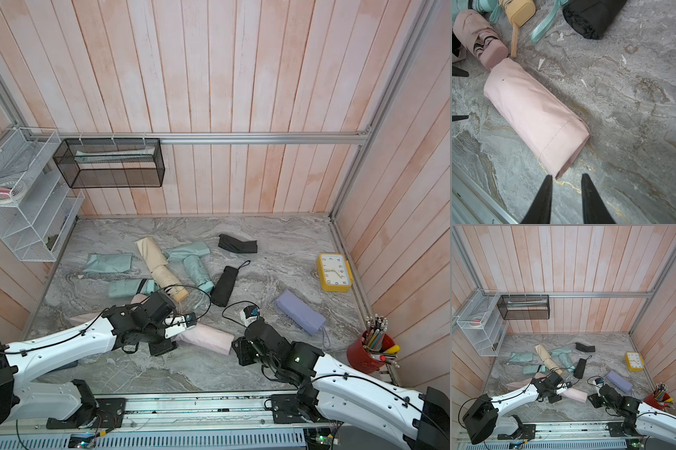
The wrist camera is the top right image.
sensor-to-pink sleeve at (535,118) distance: 0.144 m
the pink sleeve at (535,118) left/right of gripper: left
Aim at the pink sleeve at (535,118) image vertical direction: up
